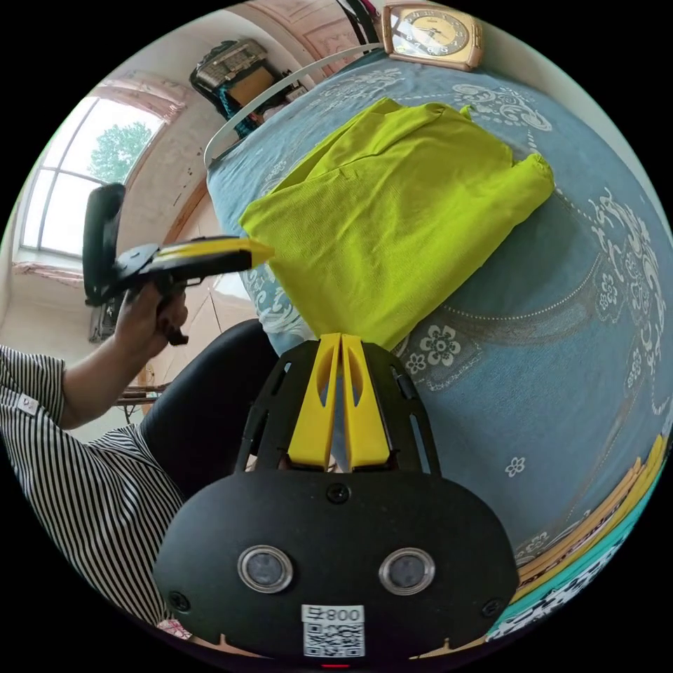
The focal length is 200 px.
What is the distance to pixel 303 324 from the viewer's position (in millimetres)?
256

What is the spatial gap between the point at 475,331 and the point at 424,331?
0.186ft

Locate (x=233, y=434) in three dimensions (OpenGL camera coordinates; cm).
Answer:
(-19.4, -16.8, -30.3)

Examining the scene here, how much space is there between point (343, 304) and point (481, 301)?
0.510 feet

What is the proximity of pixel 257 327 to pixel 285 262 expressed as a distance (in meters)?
0.117

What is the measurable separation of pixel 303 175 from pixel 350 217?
14.1cm

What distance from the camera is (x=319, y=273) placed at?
229 millimetres

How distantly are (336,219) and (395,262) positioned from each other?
96 mm

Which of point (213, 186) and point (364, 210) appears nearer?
point (364, 210)

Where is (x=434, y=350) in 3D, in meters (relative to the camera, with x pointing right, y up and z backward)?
(0.101, -0.010, -0.195)

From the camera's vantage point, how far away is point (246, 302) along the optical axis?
1.259 metres

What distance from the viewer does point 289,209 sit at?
9.35 inches

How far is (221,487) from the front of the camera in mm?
42

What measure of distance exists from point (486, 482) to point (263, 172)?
27.37 inches

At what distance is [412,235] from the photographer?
0.609 ft

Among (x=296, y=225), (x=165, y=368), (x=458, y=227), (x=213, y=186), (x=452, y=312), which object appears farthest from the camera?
(x=165, y=368)

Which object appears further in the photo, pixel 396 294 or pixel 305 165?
pixel 305 165

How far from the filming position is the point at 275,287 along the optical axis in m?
0.285

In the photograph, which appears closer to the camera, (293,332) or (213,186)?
(293,332)

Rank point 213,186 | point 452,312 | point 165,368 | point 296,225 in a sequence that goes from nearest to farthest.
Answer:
point 452,312 → point 296,225 → point 213,186 → point 165,368

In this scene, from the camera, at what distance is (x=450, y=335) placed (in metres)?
0.189

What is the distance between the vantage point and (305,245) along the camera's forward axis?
0.236 metres

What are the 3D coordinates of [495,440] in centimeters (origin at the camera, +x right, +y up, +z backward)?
(16.6, -10.6, -15.4)
